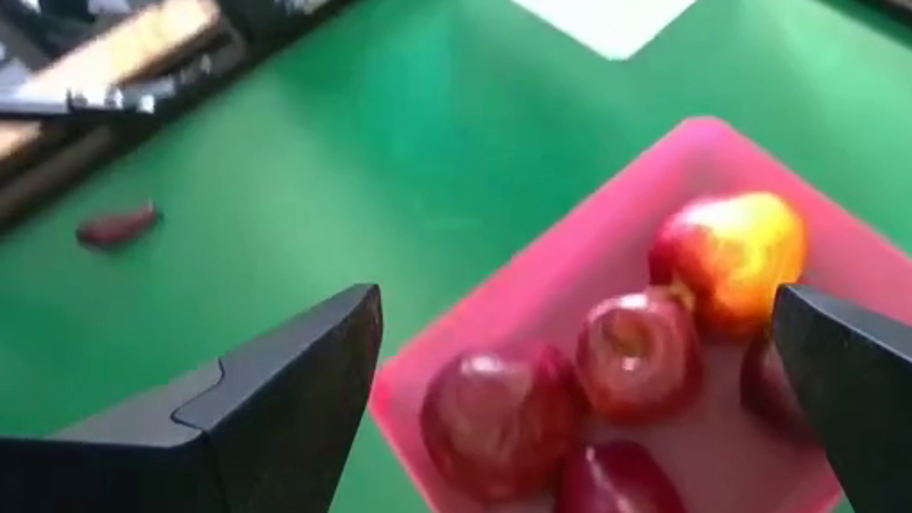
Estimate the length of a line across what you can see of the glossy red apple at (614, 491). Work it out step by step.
True size ≈ 5.6 cm
Edge pixels: (558, 491), (676, 491)
Size in pixels = 676 - 558 = 118 px
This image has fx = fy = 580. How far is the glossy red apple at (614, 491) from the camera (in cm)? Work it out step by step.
Distance = focal length * true size / size in pixels = 580 * 5.6 / 118 = 27.5 cm
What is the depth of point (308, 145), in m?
0.483
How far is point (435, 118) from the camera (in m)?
0.475
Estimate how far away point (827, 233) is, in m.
0.310
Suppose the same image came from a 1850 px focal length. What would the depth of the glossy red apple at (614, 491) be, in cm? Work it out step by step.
Distance = focal length * true size / size in pixels = 1850 * 5.6 / 118 = 87.8 cm
